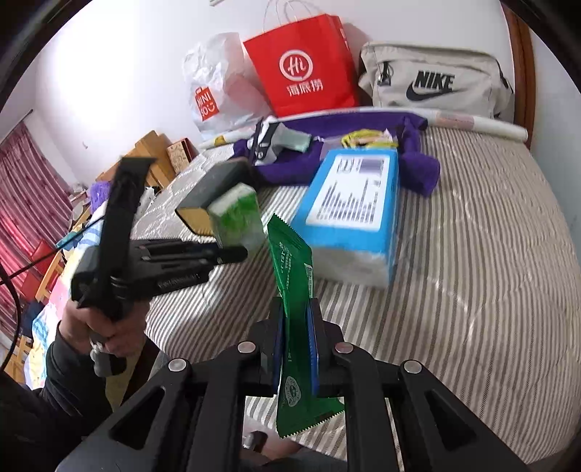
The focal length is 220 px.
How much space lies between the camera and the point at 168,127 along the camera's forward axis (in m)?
0.838

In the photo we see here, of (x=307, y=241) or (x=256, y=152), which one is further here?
(x=256, y=152)

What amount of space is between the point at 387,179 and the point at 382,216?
0.165ft

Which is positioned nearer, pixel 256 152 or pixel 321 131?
pixel 256 152

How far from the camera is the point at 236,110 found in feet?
1.692

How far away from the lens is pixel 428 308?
16.8 cm

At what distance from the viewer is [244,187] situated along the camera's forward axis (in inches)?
8.82

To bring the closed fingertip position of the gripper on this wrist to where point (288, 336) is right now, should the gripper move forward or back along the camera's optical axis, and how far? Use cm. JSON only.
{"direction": "back", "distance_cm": 2.7}

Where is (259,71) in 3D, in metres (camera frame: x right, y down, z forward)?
(-0.094, -0.458, 0.446)

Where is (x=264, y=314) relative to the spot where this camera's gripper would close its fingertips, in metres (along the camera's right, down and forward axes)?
(-0.032, 0.032, 0.089)

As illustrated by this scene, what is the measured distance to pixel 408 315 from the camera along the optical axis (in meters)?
0.171

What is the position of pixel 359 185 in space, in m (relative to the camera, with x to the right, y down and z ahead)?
(0.062, -0.058, 0.202)

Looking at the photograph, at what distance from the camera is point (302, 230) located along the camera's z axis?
189 mm

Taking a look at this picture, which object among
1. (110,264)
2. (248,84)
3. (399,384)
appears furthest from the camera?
(248,84)

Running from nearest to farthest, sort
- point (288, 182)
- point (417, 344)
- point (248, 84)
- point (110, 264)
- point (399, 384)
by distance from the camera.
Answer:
1. point (399, 384)
2. point (110, 264)
3. point (417, 344)
4. point (288, 182)
5. point (248, 84)

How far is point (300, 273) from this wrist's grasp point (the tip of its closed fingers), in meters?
0.021

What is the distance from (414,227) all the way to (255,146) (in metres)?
0.314

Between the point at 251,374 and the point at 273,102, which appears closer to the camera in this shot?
the point at 251,374

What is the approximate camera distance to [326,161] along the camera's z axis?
250 millimetres

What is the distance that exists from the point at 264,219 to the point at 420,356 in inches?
10.03

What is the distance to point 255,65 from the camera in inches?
17.02

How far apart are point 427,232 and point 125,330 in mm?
324

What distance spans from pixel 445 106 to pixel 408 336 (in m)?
0.444

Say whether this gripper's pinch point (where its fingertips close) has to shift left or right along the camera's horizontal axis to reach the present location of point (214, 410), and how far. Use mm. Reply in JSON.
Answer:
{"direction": "left", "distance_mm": 24}

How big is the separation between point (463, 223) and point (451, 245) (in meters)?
0.040

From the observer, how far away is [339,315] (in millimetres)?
194

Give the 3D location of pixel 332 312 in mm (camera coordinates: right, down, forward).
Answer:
(34, 61, 198)
